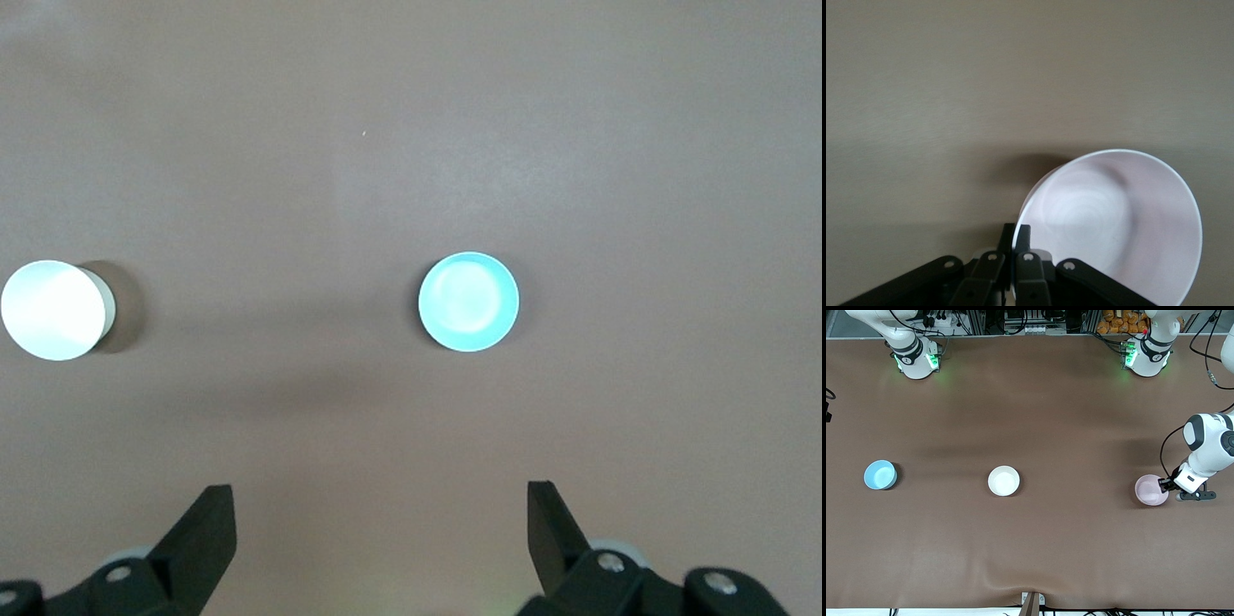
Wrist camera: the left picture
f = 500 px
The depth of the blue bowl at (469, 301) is 62.0 centimetres.
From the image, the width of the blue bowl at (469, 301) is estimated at 12.3 centimetres.
